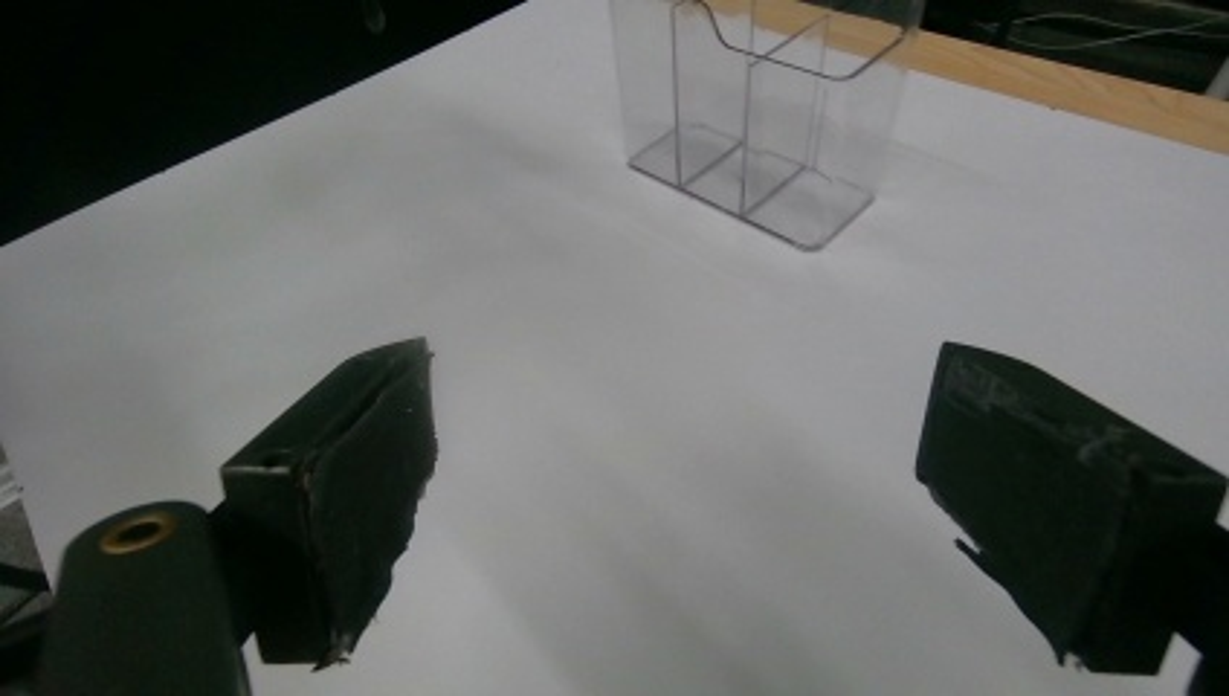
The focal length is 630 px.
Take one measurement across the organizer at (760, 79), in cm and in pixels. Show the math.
True size ~ 13.1 cm
Edges: (624, 124), (891, 124)
Size in pixels = 891 - 624 = 267 px
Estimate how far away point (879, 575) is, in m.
0.20
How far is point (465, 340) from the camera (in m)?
0.29
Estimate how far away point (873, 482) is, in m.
0.22
